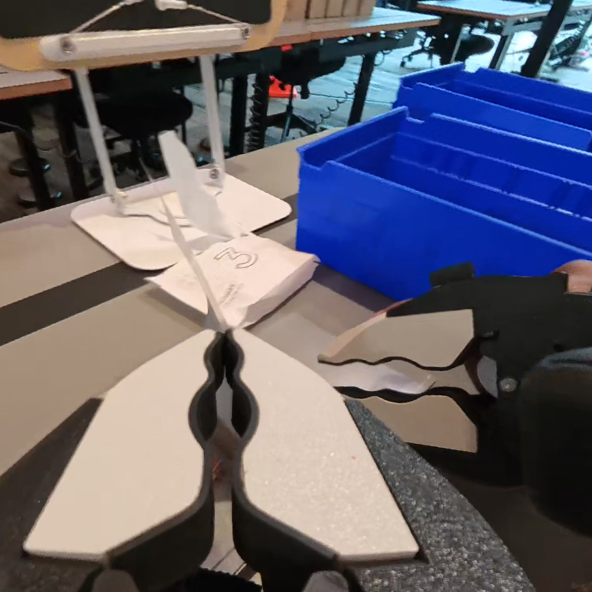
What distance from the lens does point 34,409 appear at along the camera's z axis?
244 millimetres

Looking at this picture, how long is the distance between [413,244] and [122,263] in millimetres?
270

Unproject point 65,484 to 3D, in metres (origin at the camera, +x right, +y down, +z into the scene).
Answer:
(-0.041, 0.034, 0.062)

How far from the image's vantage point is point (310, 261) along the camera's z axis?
397 millimetres

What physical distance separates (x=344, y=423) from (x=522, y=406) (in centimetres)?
5.1

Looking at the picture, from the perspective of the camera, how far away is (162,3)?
1.364 ft

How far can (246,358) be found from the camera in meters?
0.108

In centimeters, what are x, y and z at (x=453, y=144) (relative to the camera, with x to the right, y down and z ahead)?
(16.6, -15.7, 52.7)

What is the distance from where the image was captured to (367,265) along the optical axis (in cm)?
41.1

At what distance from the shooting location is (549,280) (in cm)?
18.4

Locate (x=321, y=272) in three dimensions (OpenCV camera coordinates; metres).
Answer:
(0.022, -0.018, 0.435)

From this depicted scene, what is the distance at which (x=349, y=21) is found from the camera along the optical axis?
2.575 m

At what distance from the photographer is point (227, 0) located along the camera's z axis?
1.534 ft

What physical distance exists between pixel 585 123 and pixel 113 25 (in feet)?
2.386

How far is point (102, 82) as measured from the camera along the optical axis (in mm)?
1572
